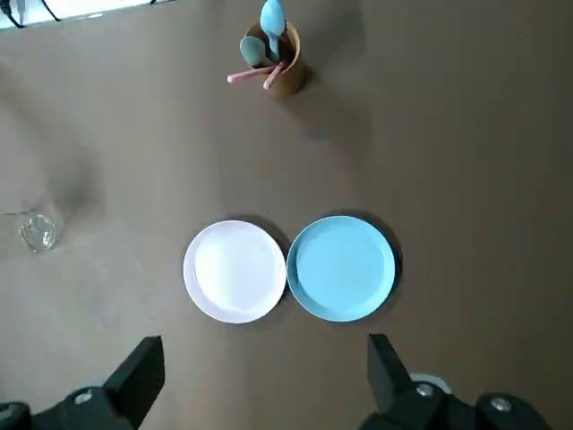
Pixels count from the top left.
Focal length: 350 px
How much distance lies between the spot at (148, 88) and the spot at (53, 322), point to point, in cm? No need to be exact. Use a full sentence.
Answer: Measured point to point, the spot at (148, 88) and the spot at (53, 322) are 49 cm apart.
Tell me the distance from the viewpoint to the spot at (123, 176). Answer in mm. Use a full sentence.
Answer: The z-distance from the camera to the spot at (123, 176) is 633 mm.
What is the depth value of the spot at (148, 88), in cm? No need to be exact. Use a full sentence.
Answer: The camera is separated from the spot at (148, 88) by 61 cm.
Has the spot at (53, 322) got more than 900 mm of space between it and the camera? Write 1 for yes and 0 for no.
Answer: 0
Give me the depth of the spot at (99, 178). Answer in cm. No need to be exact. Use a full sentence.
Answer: Measured from the camera, the spot at (99, 178) is 64 cm away.
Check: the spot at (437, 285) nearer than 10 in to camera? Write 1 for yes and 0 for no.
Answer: 0
